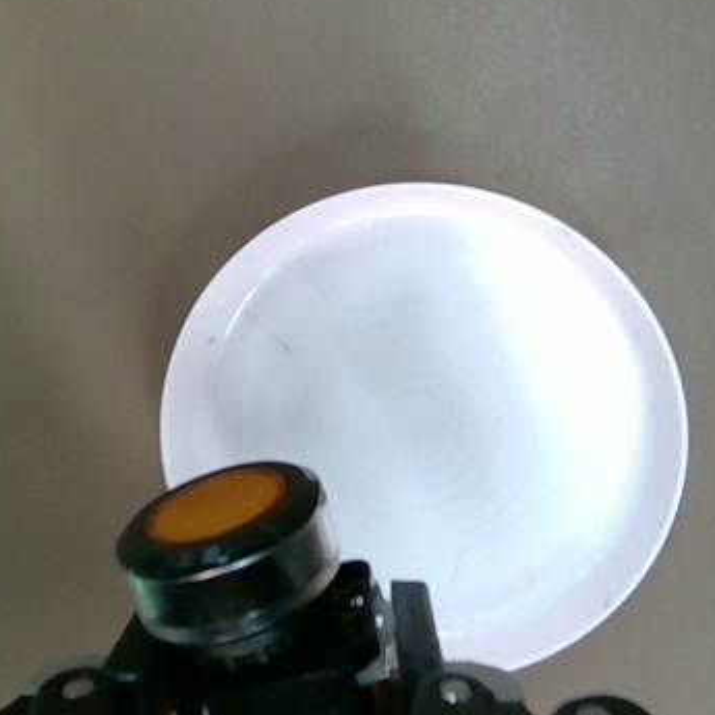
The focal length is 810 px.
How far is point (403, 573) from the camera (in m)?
0.307
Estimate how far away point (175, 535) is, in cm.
12.8
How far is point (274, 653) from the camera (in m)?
0.126
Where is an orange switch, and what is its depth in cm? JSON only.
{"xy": [229, 573], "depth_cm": 11.9}
